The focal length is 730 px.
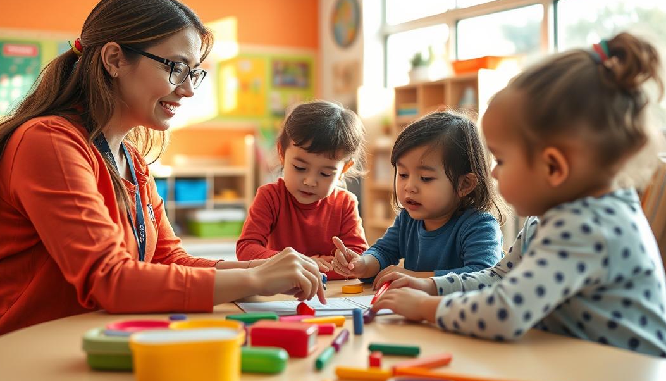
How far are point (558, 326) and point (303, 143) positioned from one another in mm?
999

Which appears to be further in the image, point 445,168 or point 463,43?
point 463,43

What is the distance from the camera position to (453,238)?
161cm

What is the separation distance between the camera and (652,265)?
0.97m

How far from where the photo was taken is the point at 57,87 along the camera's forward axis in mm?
1410

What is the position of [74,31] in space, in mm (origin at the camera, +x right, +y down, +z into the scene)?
(-2037, -1252, 5635)

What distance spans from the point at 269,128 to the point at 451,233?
480 centimetres

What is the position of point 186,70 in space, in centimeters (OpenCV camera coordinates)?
(-30, -25, 147)

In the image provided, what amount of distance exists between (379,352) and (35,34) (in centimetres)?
535

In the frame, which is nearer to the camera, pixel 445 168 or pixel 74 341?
pixel 74 341

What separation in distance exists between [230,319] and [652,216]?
297 centimetres

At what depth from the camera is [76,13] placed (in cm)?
563

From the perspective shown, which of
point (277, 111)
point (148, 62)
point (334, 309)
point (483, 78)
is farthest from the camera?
point (277, 111)

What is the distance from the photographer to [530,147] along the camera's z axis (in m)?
0.99

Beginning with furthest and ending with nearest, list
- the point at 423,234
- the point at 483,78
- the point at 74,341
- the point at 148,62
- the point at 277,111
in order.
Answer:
the point at 277,111 → the point at 483,78 → the point at 423,234 → the point at 148,62 → the point at 74,341

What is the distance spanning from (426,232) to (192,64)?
0.65m

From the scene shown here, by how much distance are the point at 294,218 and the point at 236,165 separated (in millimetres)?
4124

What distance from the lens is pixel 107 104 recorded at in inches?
54.4

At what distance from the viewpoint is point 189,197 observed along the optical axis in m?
5.79

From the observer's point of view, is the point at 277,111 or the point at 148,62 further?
the point at 277,111

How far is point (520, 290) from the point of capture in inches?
36.3

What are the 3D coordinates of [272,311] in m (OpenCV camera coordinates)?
(-0.10, 0.19, 1.16)

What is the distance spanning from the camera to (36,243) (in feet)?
4.06
